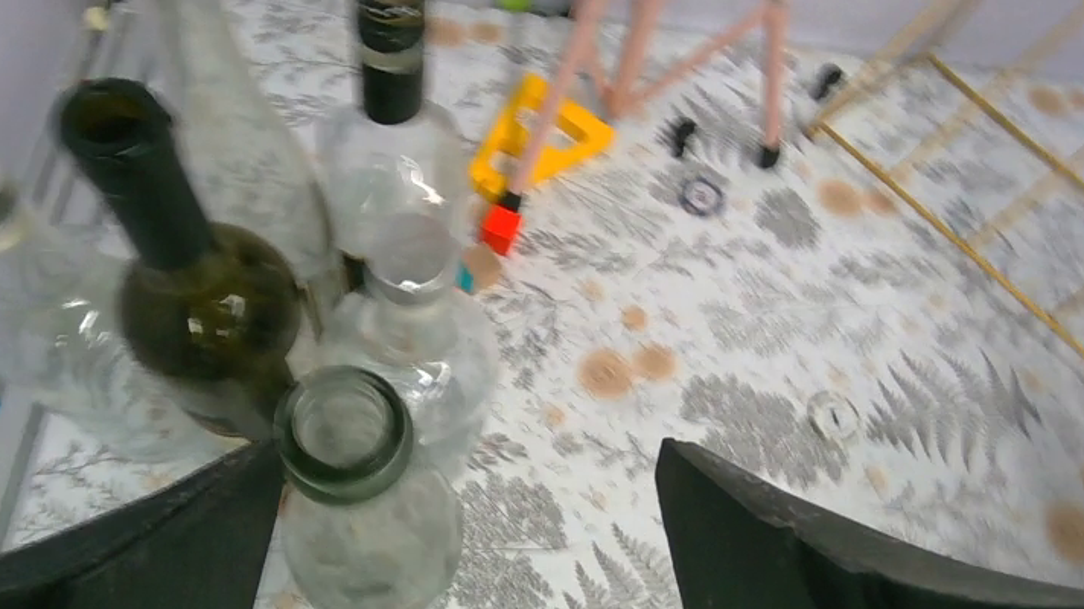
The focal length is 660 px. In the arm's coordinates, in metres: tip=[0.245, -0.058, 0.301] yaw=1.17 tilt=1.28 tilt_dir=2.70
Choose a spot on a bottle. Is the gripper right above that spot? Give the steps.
Bottle: pixel (209, 305)
Going straight down, the gripper lands at: (430, 580)
Error right in the image ≈ -0.093 m
Error up in the image ≈ 0.076 m
Image right, in the arm's axes = (cos(yaw), sin(yaw)) = (cos(1.17), sin(1.17)) = (0.390, 0.921)
Image up, in the arm's axes = (-sin(yaw), cos(yaw)) = (-0.921, 0.390)
Move = error right * image right + error up * image up = -0.093 * (0.390, 0.921) + 0.076 * (-0.921, 0.390) = (-0.106, -0.056) m
New position = tip + move = (0.245, -0.058) + (-0.106, -0.056) = (0.139, -0.114) m
Length of the move = sqrt((-0.106)^2 + (-0.056)^2) = 0.120 m
Lined up (within 0.02 m)? 0.120 >= 0.02, so no
